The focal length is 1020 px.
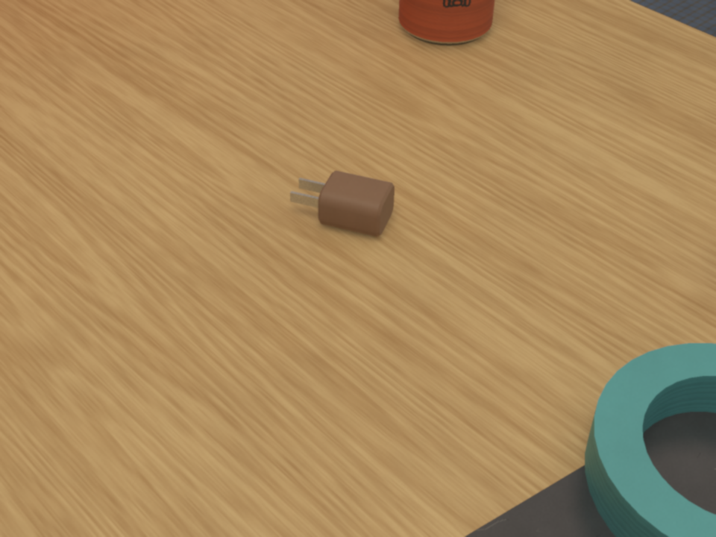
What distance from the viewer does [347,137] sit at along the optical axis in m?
0.616

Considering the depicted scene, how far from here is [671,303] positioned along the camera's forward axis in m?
0.511

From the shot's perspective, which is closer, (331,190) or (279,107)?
(331,190)

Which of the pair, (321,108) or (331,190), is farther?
(321,108)

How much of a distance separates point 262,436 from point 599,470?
0.143 meters

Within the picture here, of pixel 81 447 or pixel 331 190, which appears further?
pixel 331 190

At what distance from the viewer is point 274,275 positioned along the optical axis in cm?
52.3

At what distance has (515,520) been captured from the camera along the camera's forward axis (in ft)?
1.358

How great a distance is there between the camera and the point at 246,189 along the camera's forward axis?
57.6cm

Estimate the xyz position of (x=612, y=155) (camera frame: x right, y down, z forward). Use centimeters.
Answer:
(15.2, -6.7, 60.6)

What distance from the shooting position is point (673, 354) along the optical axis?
451 millimetres

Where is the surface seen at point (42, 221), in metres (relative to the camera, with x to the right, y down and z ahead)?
(-0.171, -0.026, 0.552)

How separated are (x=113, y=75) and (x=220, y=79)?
0.229ft

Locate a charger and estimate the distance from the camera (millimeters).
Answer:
[350, 202], 535 millimeters

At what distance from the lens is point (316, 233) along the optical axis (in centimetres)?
54.8

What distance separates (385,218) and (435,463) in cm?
15.7

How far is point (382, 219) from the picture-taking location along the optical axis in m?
0.539

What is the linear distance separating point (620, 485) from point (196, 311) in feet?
0.720
